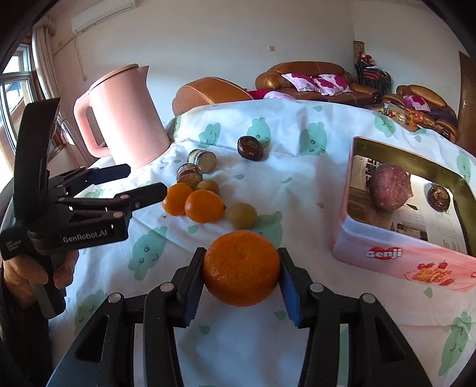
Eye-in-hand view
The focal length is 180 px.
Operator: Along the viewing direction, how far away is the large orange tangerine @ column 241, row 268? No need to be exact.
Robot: 91 millimetres
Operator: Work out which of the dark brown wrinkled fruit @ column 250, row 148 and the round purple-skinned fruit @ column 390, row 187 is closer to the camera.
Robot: the round purple-skinned fruit
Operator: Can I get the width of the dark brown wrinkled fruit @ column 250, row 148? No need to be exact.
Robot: 40 millimetres
